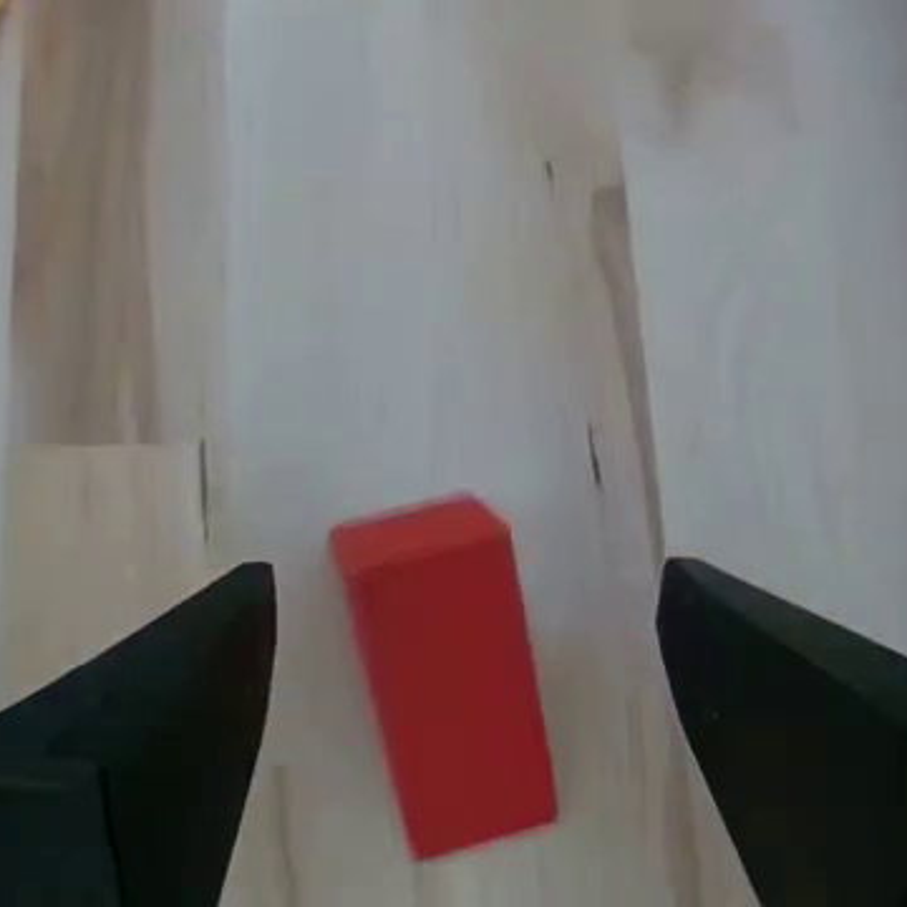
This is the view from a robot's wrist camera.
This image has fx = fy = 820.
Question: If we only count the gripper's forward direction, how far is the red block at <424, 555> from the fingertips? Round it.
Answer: 1 in

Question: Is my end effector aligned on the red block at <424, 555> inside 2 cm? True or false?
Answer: True

